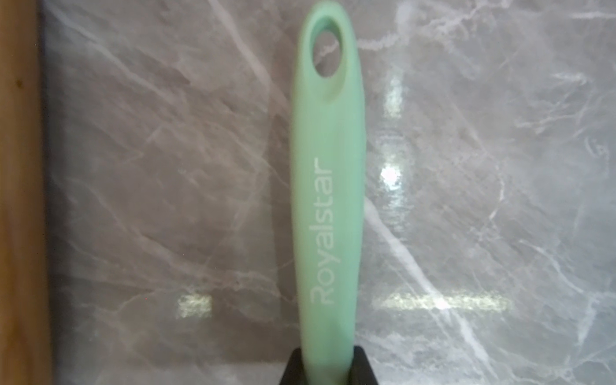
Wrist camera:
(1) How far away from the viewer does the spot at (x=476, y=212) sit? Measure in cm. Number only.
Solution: 9.9
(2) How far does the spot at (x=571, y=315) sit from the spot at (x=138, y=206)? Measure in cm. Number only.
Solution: 15.7
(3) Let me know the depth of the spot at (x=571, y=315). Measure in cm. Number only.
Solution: 10.4
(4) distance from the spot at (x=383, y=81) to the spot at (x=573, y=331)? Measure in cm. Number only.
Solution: 11.4
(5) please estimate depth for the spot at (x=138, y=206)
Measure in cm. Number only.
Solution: 9.5
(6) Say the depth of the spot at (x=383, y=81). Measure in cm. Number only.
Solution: 9.4
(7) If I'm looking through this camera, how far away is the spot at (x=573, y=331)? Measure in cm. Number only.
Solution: 10.5
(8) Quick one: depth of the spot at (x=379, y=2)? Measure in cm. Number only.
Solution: 9.2
